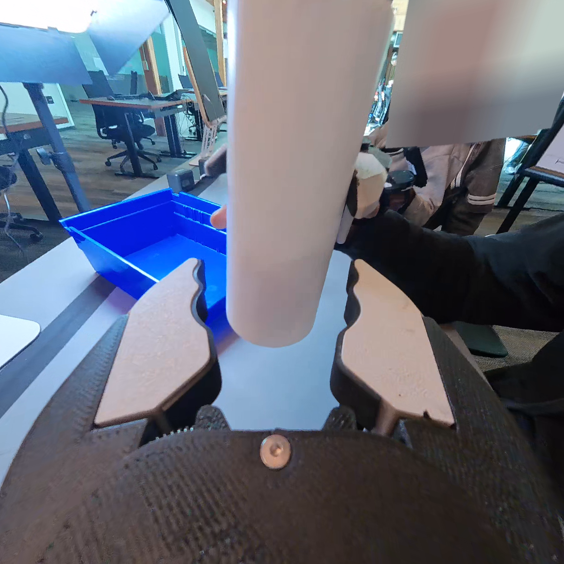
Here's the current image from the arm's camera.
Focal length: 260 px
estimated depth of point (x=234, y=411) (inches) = 11.4
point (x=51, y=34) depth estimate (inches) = 17.0
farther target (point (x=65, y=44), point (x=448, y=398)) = point (x=65, y=44)
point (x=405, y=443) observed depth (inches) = 2.3
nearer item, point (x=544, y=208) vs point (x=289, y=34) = point (x=289, y=34)
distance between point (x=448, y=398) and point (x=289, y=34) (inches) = 4.7
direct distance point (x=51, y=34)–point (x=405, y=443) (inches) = 29.2
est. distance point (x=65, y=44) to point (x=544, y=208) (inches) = 160.1
